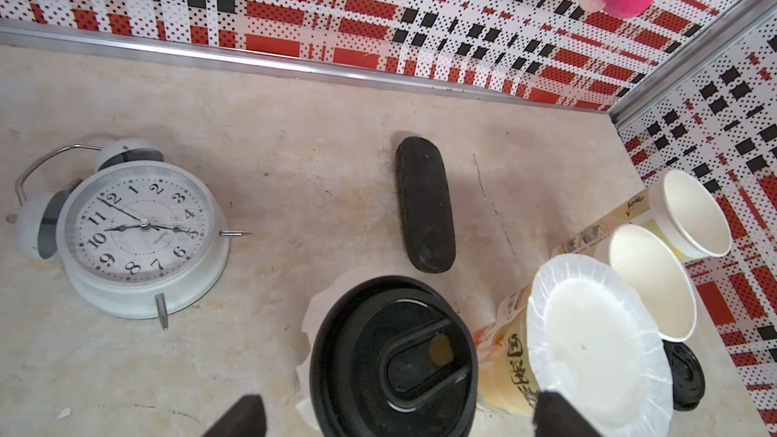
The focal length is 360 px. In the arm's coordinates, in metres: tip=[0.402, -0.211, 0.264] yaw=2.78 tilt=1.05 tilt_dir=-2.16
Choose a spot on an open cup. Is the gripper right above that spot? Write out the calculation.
Open cup: at (651, 280)
Going straight down, the gripper lands at: (334, 422)
Gap right in the picture ≈ 0.286 m
Gap up in the picture ≈ 0.109 m
Picture right, in the arm's axes = (cos(yaw), sin(yaw)) = (cos(2.78), sin(2.78)) = (-0.935, 0.354)
Picture up, in the arm's axes = (-sin(yaw), cos(yaw)) = (-0.354, -0.935)
Move = gap right × picture right + gap up × picture up = 0.286 × (-0.935, 0.354) + 0.109 × (-0.354, -0.935) = (-0.306, -0.001) m
Target = tip + move = (0.402, -0.211) + (-0.306, -0.001) = (0.096, -0.212) m
Length of the move = √((-0.306)² + (-0.001)²) = 0.306 m
Lined up (within 0.02 m)? 0.306 ≥ 0.02, so no
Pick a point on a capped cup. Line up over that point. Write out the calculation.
Capped cup: at (394, 379)
Going straight down, the gripper lands at: (334, 422)
Gap right in the picture ≈ 0.025 m
Gap up in the picture ≈ 0.017 m
Picture right, in the arm's axes = (cos(yaw), sin(yaw)) = (cos(2.78), sin(2.78)) = (-0.935, 0.354)
Picture up, in the arm's axes = (-sin(yaw), cos(yaw)) = (-0.354, -0.935)
Move = gap right × picture right + gap up × picture up = 0.025 × (-0.935, 0.354) + 0.017 × (-0.354, -0.935) = (-0.029, -0.007) m
Target = tip + move = (0.402, -0.211) + (-0.029, -0.007) = (0.373, -0.218) m
Length of the move = √((-0.029)² + (-0.007)²) = 0.030 m
Lined up already (within 0.02 m)? 0.030 ≥ 0.02, so no
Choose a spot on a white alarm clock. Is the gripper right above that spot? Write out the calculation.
White alarm clock: at (142, 235)
Going straight down, the gripper lands at: (334, 422)
Gap right in the picture ≈ -0.132 m
Gap up in the picture ≈ 0.120 m
Picture right, in the arm's axes = (cos(yaw), sin(yaw)) = (cos(2.78), sin(2.78)) = (-0.935, 0.354)
Picture up, in the arm's axes = (-sin(yaw), cos(yaw)) = (-0.354, -0.935)
Move = gap right × picture right + gap up × picture up = -0.132 × (-0.935, 0.354) + 0.120 × (-0.354, -0.935) = (0.081, -0.159) m
Target = tip + move = (0.402, -0.211) + (0.081, -0.159) = (0.483, -0.370) m
Length of the move = √(0.081² + (-0.159)²) = 0.178 m
Lined up (within 0.02 m)? 0.178 ≥ 0.02, so no
